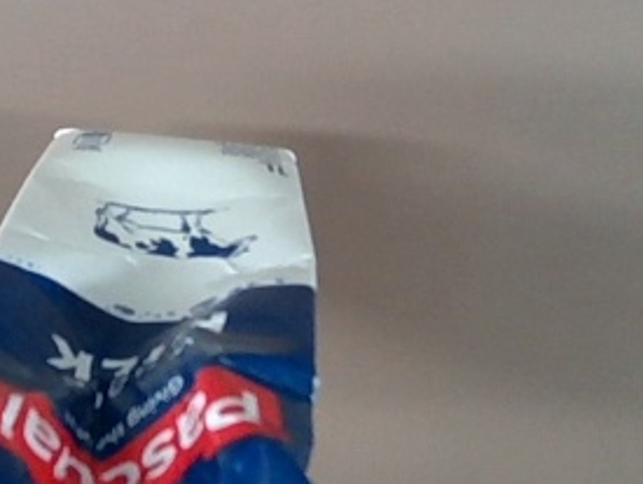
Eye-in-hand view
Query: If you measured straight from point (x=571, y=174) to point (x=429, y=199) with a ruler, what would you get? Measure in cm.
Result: Approx. 6.3 cm.
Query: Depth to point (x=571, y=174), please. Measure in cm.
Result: Approx. 42.0 cm.
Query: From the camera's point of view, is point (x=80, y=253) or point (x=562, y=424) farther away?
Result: Point (x=562, y=424).
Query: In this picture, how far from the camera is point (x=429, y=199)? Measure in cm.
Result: Approx. 42.0 cm.
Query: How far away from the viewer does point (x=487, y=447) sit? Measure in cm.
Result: Approx. 46.3 cm.
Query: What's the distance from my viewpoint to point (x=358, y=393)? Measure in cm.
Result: Approx. 45.1 cm.
